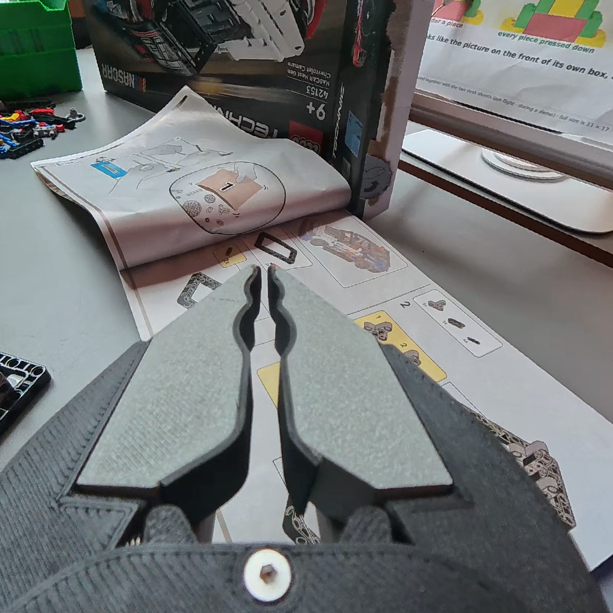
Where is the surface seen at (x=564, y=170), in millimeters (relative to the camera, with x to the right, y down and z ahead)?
(183, -99, 306)

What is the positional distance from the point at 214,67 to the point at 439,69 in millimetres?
213

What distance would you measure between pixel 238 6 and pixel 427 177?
0.233m

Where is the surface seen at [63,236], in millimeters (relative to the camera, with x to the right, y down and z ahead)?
(-191, -55, 285)

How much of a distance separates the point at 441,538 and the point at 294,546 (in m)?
0.023

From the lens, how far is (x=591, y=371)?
245mm

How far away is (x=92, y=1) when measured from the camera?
43.8 centimetres

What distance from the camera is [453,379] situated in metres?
0.223

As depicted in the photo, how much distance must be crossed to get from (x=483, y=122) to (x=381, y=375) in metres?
0.298

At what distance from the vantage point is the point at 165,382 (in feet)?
0.267

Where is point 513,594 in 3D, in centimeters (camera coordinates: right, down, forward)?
(2.7, 3.8, 5.5)

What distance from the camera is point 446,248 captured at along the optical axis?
320 mm

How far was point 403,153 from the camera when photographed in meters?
0.446

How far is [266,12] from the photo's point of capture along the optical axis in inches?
12.65

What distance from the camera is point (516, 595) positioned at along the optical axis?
55mm

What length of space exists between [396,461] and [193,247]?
23.1cm

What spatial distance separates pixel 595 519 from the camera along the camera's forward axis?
0.177m
